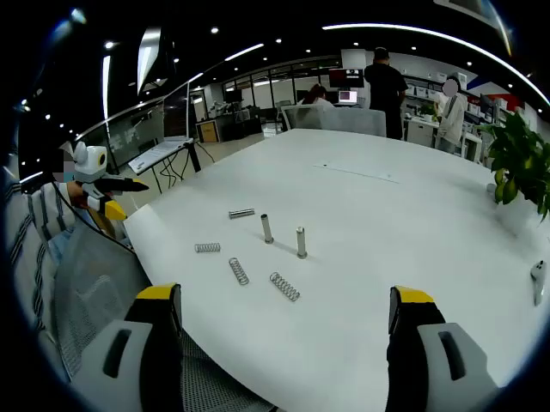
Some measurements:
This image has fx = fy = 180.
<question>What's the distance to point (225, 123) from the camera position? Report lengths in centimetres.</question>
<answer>approx. 438.4 centimetres</answer>
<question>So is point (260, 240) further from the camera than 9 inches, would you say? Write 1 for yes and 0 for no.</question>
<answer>1</answer>
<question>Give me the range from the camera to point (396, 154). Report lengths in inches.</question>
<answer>approx. 26.1 inches</answer>
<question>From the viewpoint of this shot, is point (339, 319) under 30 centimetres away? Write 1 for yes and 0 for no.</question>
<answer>1</answer>
